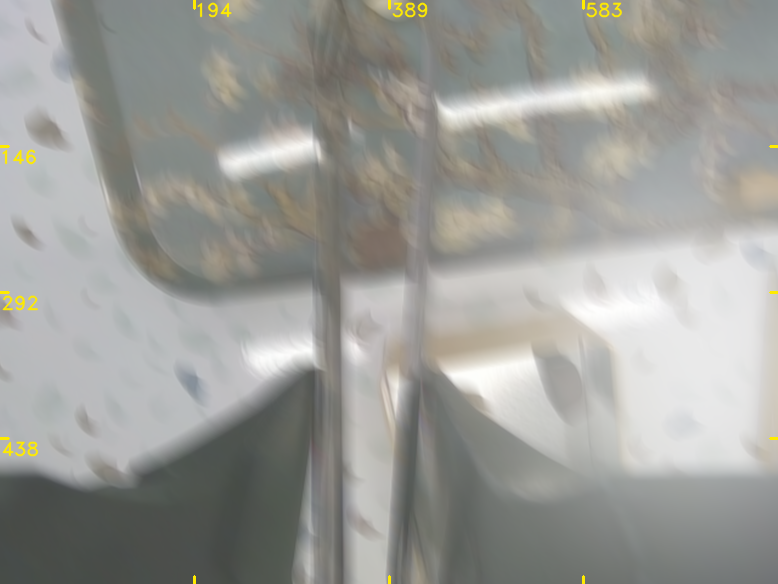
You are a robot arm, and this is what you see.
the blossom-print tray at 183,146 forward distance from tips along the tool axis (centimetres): 14.4
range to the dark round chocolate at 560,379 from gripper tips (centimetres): 14.8
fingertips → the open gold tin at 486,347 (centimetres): 10.9
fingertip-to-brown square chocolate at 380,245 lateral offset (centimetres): right by 0.1
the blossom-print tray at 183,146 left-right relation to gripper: left
